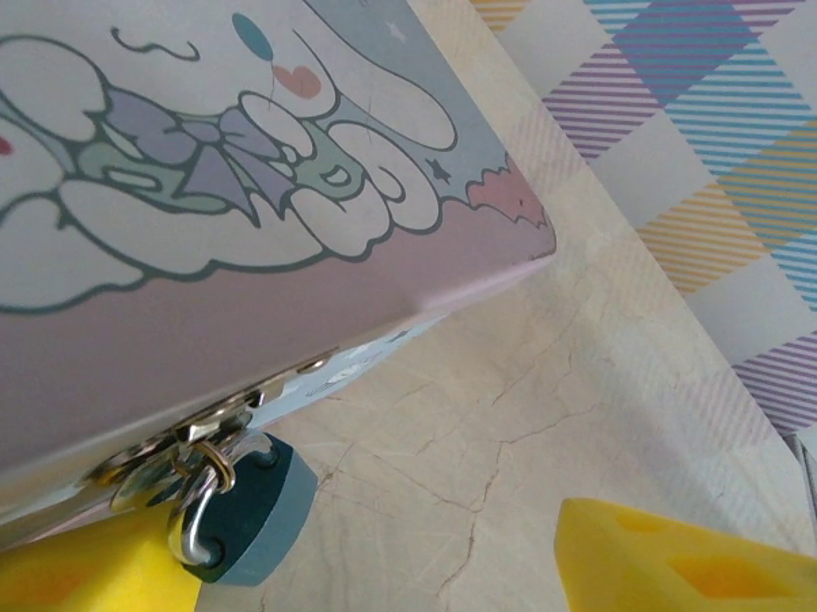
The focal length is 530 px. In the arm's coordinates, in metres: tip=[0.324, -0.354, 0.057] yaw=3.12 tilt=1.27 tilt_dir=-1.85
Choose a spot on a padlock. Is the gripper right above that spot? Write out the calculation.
Padlock: at (258, 523)
Going straight down, the gripper lands at: (264, 580)
Gap right in the picture ≈ -0.021 m
Gap up in the picture ≈ -0.002 m
Picture right, in the arm's axes = (cos(yaw), sin(yaw)) = (cos(3.12), sin(3.12)) = (-1.000, 0.022)
Picture up, in the arm's axes = (-sin(yaw), cos(yaw)) = (-0.022, -1.000)
Move = gap right * picture right + gap up * picture up = -0.021 * (-1.000, 0.022) + (-0.002) * (-0.022, -1.000) = (0.021, 0.002) m
Target = tip + move = (0.324, -0.354) + (0.021, 0.002) = (0.345, -0.352) m
Distance to move = sqrt(0.021^2 + 0.002^2) = 0.021 m
Lined up (within 0.02 m)? 0.021 >= 0.02, so no
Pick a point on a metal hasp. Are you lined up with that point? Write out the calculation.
Metal hasp: at (173, 455)
Going straight down, the gripper lands at: (264, 580)
Gap right in the picture ≈ -0.040 m
Gap up in the picture ≈ -0.001 m
Picture right, in the arm's axes = (cos(yaw), sin(yaw)) = (cos(3.12), sin(3.12)) = (-1.000, 0.022)
Picture up, in the arm's axes = (-sin(yaw), cos(yaw)) = (-0.022, -1.000)
Move = gap right * picture right + gap up * picture up = -0.040 * (-1.000, 0.022) + (-0.001) * (-0.022, -1.000) = (0.040, 0.000) m
Target = tip + move = (0.324, -0.354) + (0.040, 0.000) = (0.364, -0.354) m
Distance to move = sqrt(0.040^2 + 0.000^2) = 0.040 m
Lined up (within 0.02 m)? 0.040 >= 0.02, so no
